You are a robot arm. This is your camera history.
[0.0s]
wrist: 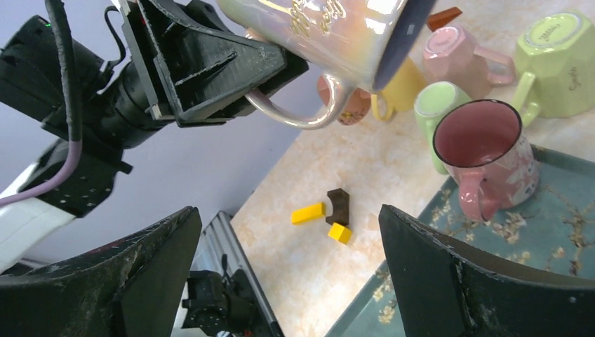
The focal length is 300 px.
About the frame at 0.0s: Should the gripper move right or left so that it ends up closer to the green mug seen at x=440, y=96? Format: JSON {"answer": "right"}
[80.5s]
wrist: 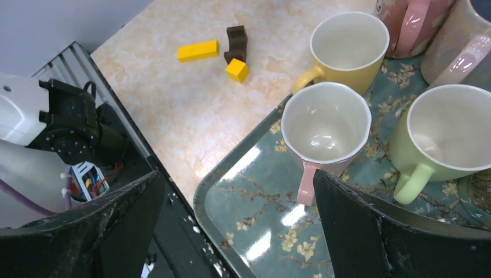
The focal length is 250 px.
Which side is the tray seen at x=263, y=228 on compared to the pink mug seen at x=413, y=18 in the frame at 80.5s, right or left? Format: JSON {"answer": "left"}
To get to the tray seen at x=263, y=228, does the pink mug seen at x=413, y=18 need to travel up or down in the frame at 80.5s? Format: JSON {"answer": "down"}
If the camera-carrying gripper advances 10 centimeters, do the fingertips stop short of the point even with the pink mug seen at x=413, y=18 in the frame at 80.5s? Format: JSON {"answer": true}
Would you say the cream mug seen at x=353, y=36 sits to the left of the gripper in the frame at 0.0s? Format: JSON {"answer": false}
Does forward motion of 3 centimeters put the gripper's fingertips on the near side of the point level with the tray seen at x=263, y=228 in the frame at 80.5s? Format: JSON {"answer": true}
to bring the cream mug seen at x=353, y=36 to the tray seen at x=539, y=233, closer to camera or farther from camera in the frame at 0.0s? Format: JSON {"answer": "farther"}
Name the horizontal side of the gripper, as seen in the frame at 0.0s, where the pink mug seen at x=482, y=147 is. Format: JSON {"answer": "right"}
